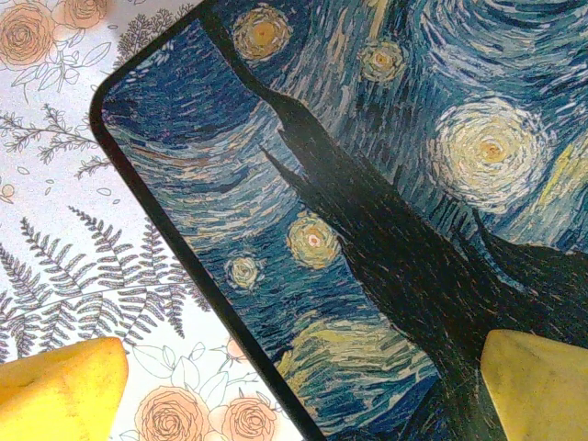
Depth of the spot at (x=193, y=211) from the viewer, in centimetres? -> About 10.3 centimetres from the camera.
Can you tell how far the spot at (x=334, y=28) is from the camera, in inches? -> It's 4.0 inches away.
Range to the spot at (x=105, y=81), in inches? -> It's roughly 4.3 inches from the lens.
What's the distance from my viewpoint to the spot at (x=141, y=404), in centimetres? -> The camera is 18.8 centimetres from the spot at (x=141, y=404).
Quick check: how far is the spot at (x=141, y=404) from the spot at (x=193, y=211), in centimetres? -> Estimated: 14.1 centimetres.
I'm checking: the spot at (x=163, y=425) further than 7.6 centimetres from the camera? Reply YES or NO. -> YES.
